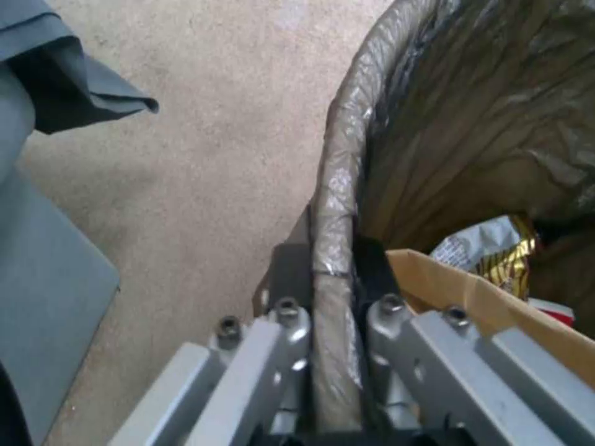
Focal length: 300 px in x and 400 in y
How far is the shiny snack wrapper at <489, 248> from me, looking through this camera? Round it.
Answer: 25 centimetres
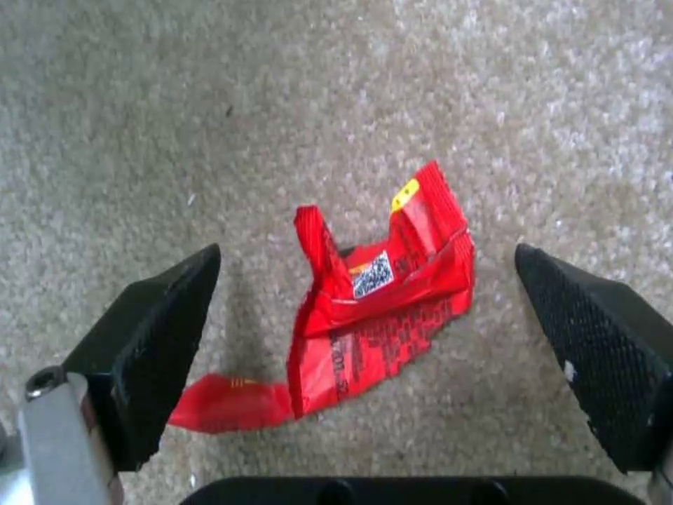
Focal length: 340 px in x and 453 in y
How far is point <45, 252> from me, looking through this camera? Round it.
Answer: 14 centimetres
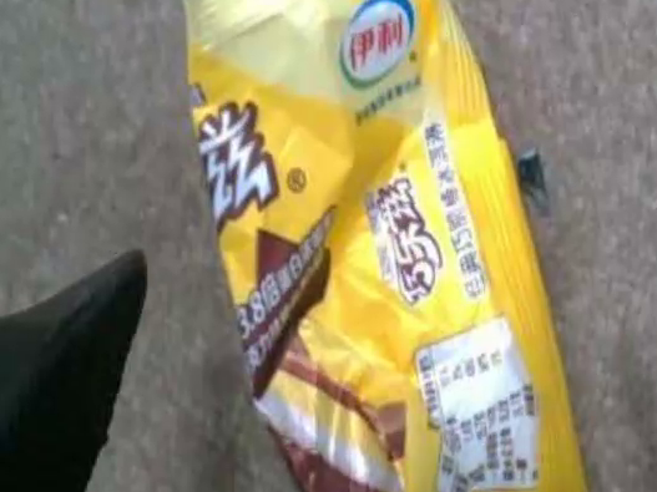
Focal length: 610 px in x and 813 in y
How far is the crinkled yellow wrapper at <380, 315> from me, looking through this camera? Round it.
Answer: 14 centimetres
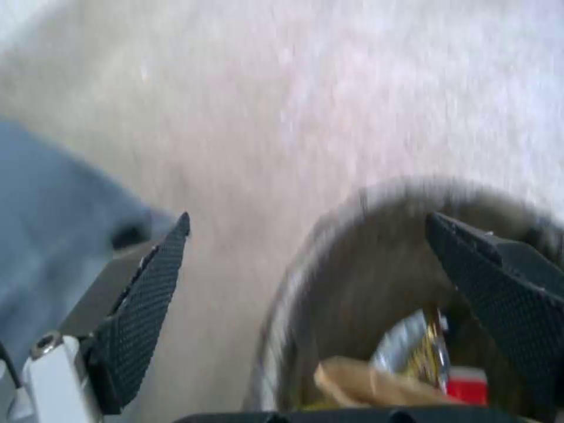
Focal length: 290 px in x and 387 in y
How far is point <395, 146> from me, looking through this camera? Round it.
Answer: 64 centimetres
